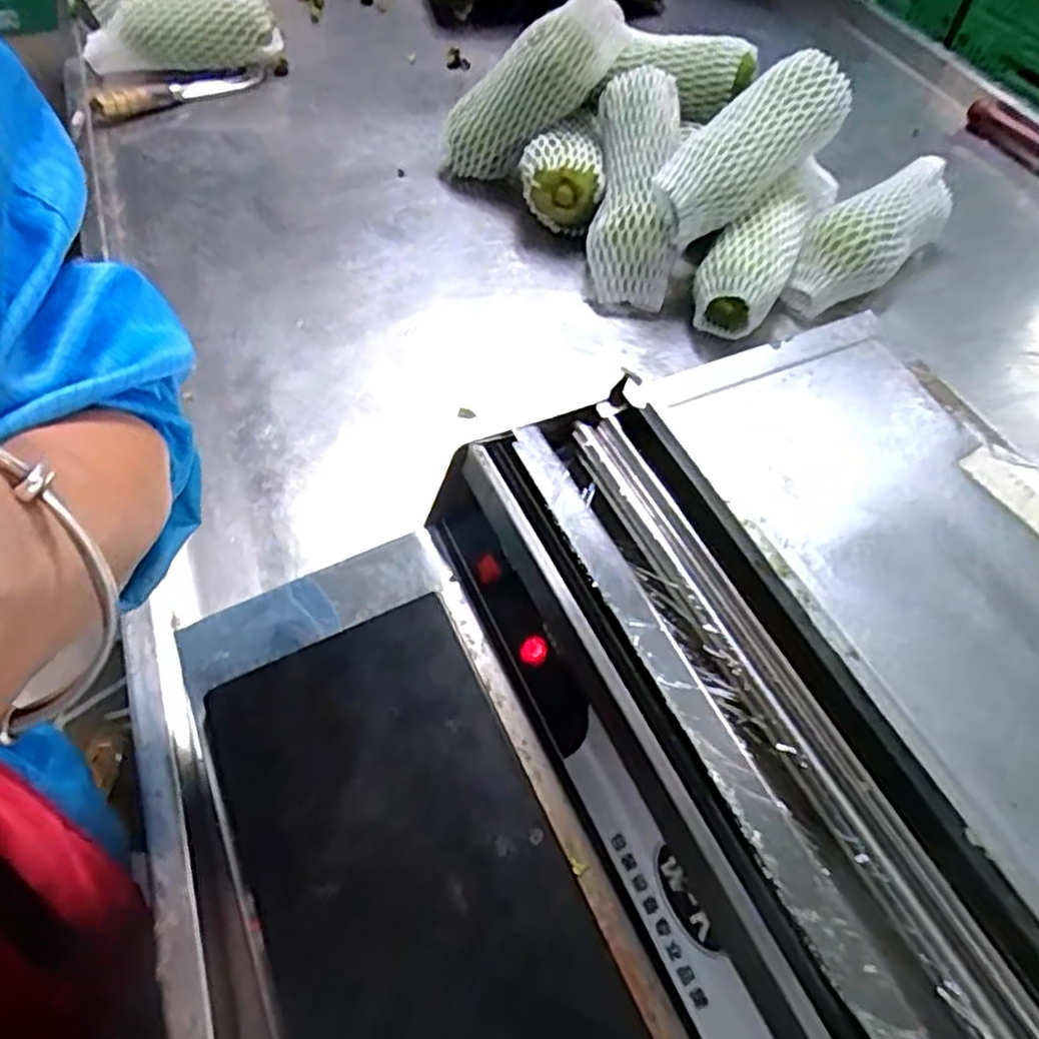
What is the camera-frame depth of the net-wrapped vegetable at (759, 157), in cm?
70.2
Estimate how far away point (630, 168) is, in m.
0.703
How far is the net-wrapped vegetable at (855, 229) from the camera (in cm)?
74.7
